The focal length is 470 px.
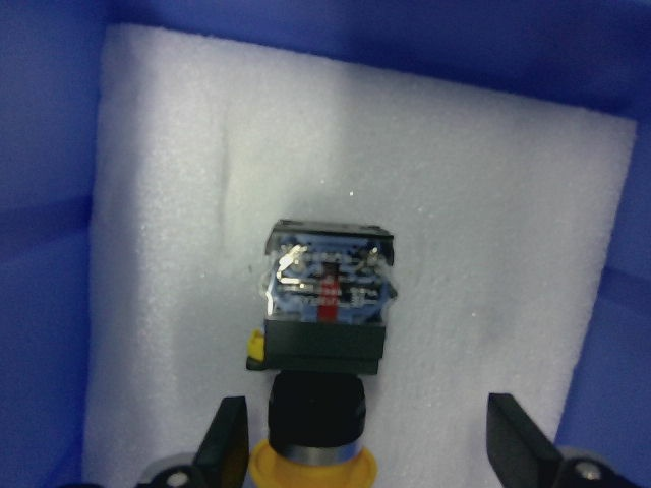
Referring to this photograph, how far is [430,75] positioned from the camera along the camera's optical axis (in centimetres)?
14.8

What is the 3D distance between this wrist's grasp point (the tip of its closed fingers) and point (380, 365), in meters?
0.02

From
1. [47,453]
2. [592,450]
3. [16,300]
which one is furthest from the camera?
[592,450]

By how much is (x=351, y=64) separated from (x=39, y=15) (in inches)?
3.26

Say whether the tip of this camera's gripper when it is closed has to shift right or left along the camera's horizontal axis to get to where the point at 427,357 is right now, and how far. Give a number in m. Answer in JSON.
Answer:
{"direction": "right", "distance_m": 0.022}

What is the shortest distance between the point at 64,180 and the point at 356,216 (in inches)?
3.34

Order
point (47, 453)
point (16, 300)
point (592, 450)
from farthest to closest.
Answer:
1. point (592, 450)
2. point (47, 453)
3. point (16, 300)

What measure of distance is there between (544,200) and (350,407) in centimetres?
9.4

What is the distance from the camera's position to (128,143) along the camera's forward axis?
0.14 meters

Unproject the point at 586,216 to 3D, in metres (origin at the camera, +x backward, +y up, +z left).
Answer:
(-0.161, 0.010, -0.088)

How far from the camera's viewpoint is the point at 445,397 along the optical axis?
0.17 metres

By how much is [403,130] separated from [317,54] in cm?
3.5

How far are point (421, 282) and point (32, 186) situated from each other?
0.379 ft

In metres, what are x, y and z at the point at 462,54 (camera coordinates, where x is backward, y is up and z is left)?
(-0.138, 0.056, -0.039)

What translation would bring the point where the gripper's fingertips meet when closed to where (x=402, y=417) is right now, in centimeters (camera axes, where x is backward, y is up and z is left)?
(-0.7, -0.3, -1.4)

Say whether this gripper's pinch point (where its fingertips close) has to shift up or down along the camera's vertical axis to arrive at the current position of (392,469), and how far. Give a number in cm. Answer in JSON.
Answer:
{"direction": "down", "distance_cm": 2.3}

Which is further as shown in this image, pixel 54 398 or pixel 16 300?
pixel 54 398

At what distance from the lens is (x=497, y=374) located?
0.552ft

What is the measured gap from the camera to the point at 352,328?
0.424ft

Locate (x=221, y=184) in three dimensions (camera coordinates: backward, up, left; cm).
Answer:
(-14.7, 1.9, 3.3)

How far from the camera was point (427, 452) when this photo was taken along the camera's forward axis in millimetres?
171

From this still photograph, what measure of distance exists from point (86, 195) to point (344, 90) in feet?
0.28

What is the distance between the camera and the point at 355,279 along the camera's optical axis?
127mm

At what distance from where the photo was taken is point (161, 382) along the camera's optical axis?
15.5 centimetres

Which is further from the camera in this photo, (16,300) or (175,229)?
(175,229)

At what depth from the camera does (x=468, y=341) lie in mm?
165

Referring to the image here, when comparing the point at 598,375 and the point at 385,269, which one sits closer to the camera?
the point at 385,269
